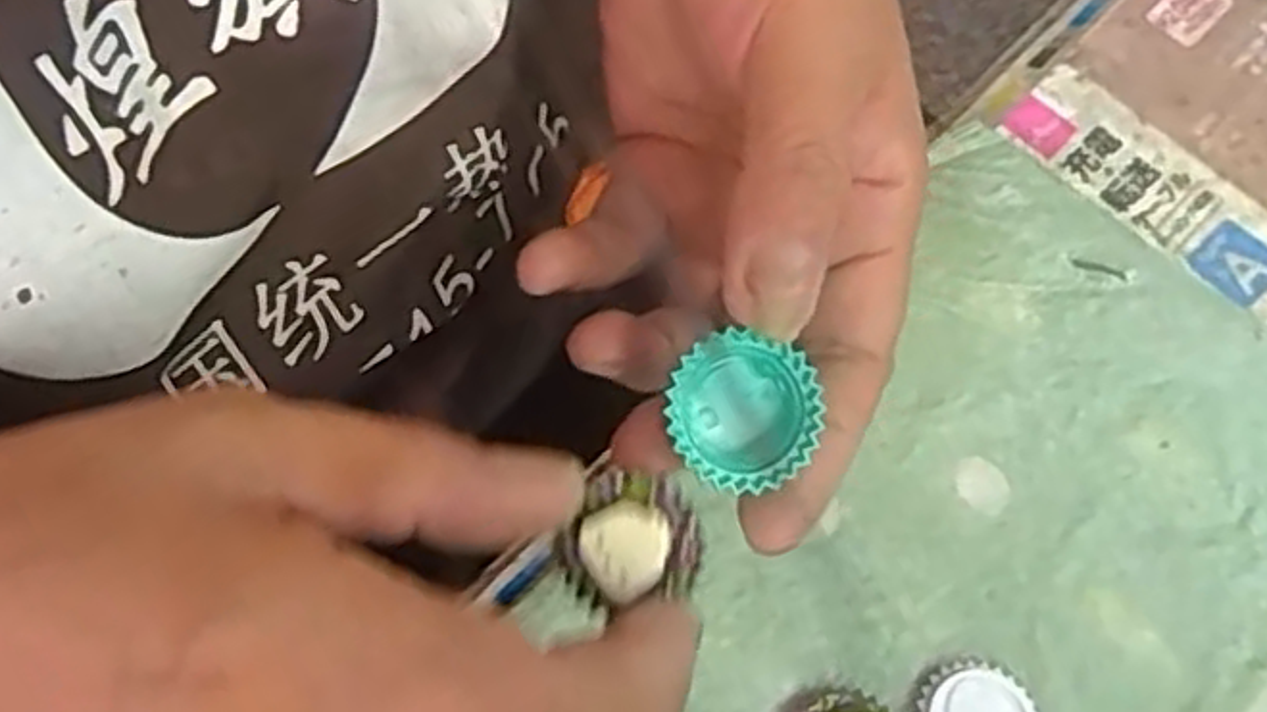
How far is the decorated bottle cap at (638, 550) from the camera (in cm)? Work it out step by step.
Endpoints: (613, 467), (613, 618)
True size ≈ 2.8 cm
Size in pixels = 618 - 467 = 151 px
Focal length ≈ 1160 px
Distance = focal length × true size / size in pixels = 1160 × 2.8 / 151 = 21.5 cm
